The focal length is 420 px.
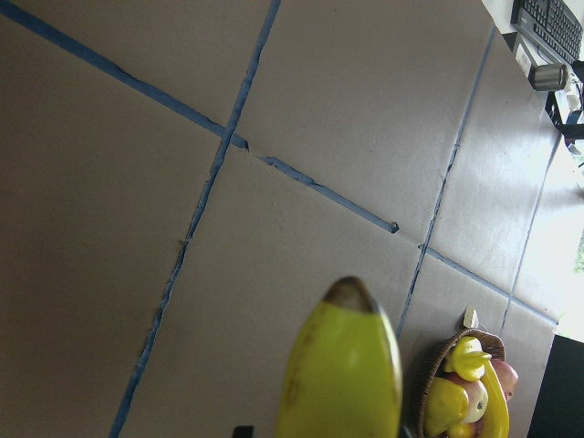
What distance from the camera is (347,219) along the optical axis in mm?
532

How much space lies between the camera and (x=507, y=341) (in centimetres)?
95.6

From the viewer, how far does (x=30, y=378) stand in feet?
1.04

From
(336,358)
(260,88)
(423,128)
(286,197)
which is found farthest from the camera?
(423,128)

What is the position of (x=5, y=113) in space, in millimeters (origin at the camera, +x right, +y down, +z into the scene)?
(-193, -72, 284)

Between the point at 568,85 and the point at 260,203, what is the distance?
864mm

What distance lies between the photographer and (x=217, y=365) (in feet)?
1.41

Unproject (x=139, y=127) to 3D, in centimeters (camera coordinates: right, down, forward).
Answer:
(-12.4, -7.6, 34.4)

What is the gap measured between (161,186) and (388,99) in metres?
0.33

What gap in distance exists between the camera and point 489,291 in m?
0.85

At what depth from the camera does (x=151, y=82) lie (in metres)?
0.34

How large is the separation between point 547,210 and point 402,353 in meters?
0.60

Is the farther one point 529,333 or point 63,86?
point 529,333

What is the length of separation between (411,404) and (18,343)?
57.8 centimetres

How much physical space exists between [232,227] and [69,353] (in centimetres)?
17.4

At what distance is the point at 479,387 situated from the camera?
2.291 feet

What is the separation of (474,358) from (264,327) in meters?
0.41

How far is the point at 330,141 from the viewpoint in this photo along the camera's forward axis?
49.2 cm

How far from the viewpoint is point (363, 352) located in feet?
0.71

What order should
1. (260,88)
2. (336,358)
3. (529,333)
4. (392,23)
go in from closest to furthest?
(336,358)
(260,88)
(392,23)
(529,333)

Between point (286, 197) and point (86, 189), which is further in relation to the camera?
point (286, 197)

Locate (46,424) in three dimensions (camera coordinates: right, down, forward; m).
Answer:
(-0.192, 0.159, 0.330)

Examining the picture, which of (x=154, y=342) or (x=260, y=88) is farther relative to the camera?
(x=260, y=88)
